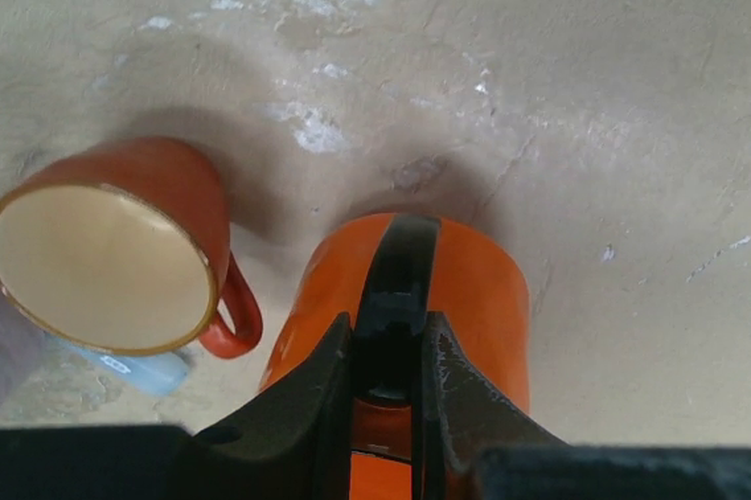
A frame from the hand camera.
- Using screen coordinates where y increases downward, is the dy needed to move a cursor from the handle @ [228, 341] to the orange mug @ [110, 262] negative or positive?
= negative
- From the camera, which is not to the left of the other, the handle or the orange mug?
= the handle
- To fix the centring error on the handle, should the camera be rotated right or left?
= left
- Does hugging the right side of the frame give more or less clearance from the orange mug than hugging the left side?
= more
